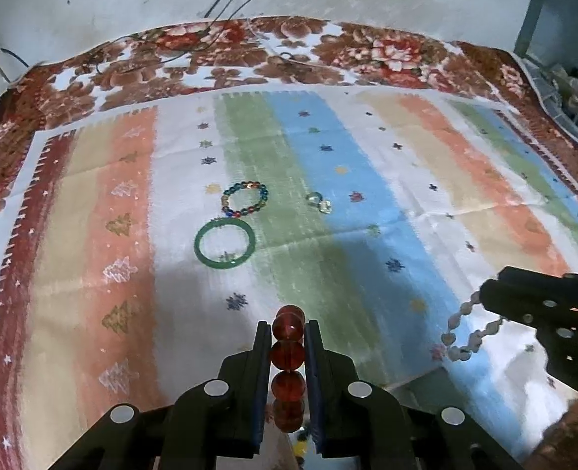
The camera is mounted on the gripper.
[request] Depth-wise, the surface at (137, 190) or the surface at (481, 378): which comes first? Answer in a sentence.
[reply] That's the surface at (481, 378).
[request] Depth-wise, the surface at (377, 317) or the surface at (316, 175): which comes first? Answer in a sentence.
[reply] That's the surface at (377, 317).
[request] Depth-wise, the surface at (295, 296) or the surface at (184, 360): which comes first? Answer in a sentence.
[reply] That's the surface at (184, 360).
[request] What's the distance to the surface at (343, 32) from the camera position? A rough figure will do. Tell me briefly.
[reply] Somewhere near 31 in.
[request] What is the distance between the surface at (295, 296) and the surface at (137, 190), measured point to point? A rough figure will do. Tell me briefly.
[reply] Estimated: 11 in.
